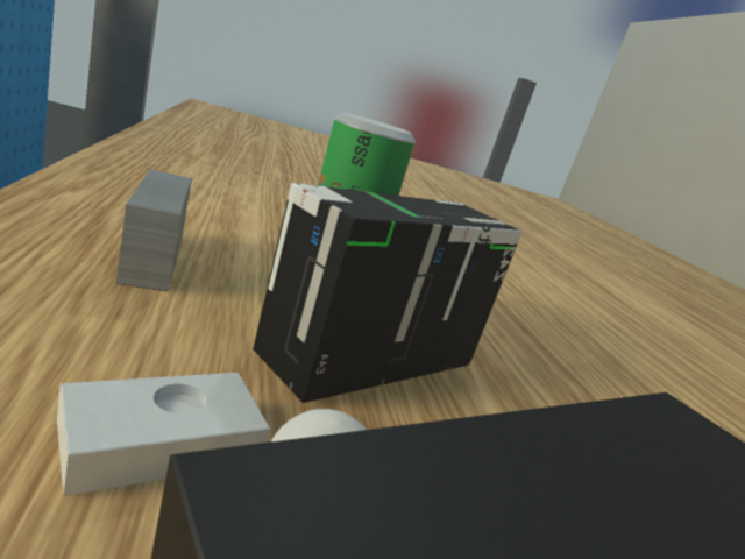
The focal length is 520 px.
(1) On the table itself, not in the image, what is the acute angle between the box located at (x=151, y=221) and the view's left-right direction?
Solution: 76 deg.
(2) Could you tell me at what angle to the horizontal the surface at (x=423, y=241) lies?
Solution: 90 deg.
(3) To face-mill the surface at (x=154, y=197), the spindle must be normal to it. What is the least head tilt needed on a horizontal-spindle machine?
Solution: 90 deg.
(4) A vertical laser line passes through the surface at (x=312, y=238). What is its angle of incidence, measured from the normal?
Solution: 90 deg.
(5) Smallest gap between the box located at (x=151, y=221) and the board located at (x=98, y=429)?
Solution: 11.7 centimeters.
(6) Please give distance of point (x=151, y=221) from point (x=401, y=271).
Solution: 15.6 centimeters.
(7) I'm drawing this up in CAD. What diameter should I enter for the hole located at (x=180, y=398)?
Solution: 2.0 centimeters.
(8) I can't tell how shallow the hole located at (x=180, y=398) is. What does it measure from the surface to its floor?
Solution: 0.5 centimeters.
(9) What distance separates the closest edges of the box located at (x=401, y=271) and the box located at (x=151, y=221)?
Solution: 7.8 centimeters.
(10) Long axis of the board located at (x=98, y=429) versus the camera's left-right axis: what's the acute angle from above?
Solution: 32 deg.
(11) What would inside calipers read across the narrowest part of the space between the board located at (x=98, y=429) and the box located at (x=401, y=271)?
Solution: 3.3 centimeters.
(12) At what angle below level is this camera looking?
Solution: 19 deg.
